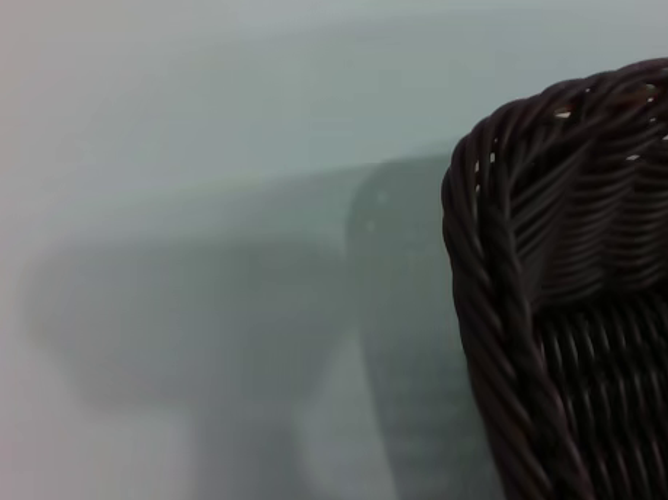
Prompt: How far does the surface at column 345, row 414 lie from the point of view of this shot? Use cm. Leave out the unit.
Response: 28.2

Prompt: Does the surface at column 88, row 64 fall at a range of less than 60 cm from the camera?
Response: Yes.

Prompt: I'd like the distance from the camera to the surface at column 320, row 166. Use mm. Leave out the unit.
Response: 320

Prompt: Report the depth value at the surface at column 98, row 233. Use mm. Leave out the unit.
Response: 297

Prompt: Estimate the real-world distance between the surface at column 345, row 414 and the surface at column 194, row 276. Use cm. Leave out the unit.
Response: 6.7

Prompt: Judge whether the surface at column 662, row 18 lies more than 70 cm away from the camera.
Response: No.

